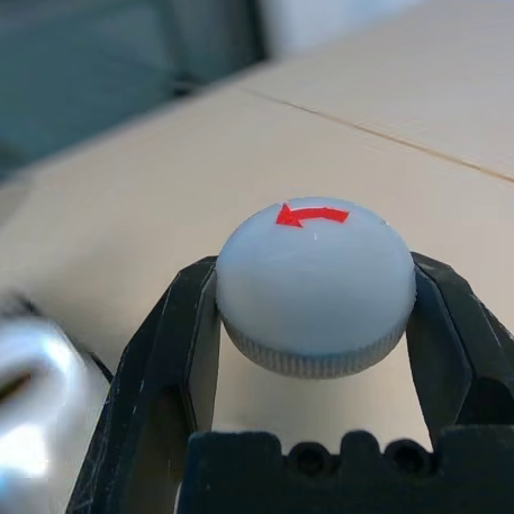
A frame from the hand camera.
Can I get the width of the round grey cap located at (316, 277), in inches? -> Approximately 2.0 in
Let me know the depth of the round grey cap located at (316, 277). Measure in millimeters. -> Approximately 109 mm
